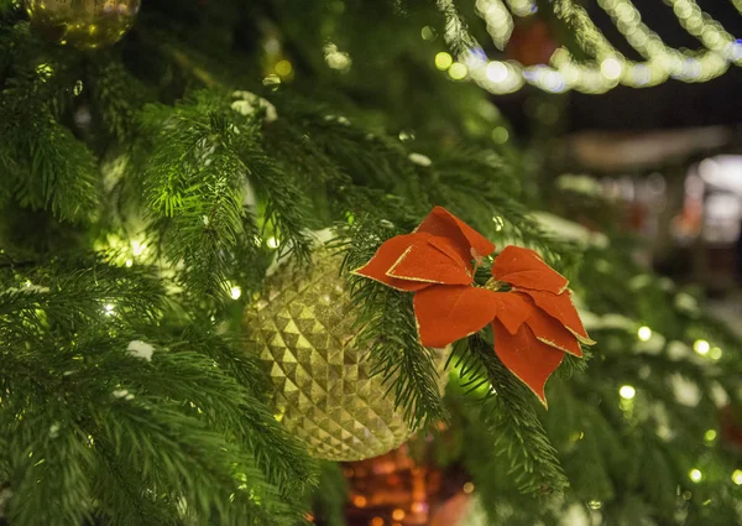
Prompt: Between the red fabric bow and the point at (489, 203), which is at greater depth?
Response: point at (489, 203)

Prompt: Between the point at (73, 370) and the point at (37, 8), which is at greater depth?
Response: point at (37, 8)

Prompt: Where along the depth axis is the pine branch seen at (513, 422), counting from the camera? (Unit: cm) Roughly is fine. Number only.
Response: 82

